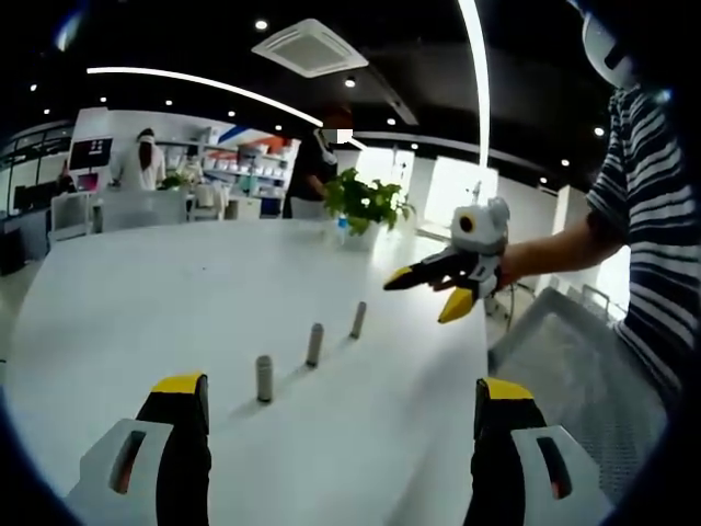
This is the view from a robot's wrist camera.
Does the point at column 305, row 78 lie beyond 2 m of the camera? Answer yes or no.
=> Yes
